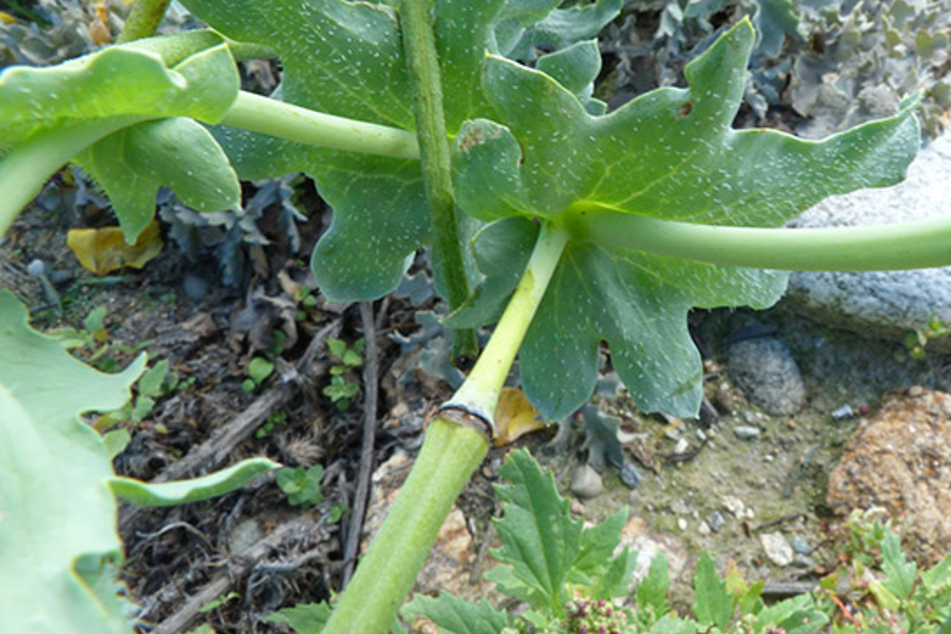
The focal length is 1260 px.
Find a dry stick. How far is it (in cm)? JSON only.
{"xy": [366, 446], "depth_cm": 33.8}
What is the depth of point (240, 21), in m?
0.196
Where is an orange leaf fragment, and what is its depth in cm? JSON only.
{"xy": [114, 248], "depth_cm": 38.1}
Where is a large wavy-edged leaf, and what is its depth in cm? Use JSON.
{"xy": [649, 184], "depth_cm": 19.2}
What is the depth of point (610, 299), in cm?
20.8
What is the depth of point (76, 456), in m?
0.156
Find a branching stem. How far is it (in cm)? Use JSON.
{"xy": [319, 128], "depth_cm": 19.4}
